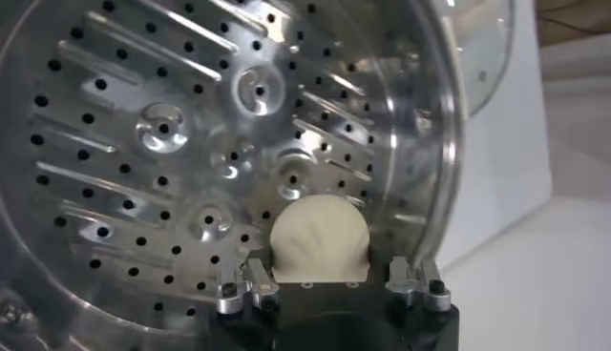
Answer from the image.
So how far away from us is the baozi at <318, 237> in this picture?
8.6 in
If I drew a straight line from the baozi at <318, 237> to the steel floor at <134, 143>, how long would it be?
5.5 in
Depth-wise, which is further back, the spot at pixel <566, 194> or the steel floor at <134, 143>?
the spot at pixel <566, 194>
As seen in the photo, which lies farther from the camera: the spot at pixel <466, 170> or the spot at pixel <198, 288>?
the spot at pixel <466, 170>
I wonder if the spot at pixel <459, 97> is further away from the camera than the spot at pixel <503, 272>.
no
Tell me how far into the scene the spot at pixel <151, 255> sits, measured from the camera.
8.9 in
